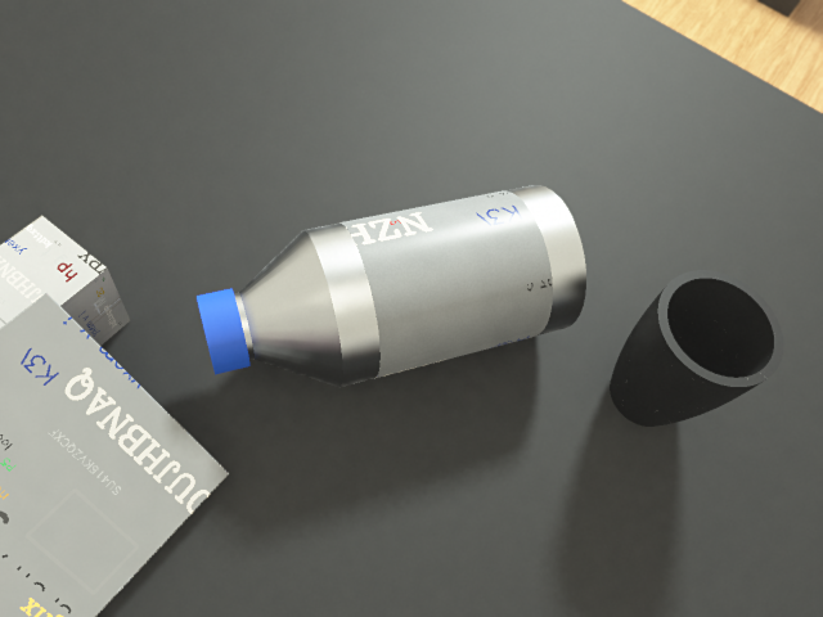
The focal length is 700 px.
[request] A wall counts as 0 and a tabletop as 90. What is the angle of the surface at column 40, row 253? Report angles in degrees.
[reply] 90°.
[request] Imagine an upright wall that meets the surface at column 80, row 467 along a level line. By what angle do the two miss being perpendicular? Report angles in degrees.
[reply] 29°.
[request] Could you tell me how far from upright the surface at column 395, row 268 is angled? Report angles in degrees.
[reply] 79°.
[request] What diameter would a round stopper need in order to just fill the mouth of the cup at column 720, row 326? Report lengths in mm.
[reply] 40 mm.
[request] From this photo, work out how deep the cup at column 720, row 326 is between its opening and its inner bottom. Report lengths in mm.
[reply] 64 mm.
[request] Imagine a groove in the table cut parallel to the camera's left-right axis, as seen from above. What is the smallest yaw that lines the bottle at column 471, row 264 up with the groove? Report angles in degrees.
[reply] 19°.
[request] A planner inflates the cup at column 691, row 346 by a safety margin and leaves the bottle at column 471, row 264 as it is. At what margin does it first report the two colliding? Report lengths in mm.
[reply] 21 mm.
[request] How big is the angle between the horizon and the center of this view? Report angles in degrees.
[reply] 60°.
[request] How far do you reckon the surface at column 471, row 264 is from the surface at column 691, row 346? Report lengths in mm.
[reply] 109 mm.
